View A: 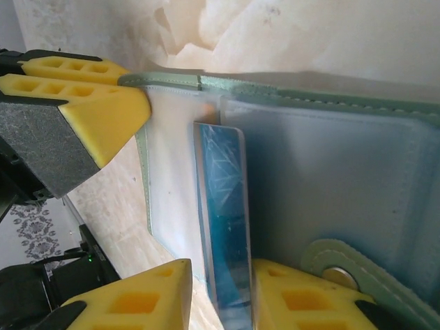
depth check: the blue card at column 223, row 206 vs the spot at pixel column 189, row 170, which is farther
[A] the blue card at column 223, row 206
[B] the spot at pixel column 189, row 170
B
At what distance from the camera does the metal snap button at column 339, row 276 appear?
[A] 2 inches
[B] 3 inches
B
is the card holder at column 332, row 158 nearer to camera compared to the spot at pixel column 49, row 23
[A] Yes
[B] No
A
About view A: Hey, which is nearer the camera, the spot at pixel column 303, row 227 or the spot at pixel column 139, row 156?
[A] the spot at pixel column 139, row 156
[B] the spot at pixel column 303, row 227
B
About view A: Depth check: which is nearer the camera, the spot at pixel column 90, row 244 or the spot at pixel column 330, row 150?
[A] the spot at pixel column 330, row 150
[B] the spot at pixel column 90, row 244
A
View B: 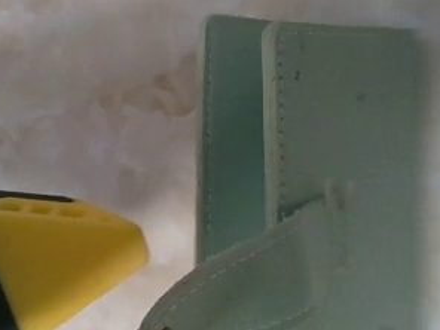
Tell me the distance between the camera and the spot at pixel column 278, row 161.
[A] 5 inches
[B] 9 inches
A
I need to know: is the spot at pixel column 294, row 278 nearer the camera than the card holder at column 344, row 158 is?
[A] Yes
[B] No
A
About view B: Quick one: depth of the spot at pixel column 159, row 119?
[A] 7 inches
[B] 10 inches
B
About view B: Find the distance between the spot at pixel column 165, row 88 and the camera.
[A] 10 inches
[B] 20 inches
A
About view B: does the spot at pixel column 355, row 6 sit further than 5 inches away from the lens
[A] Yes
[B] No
A
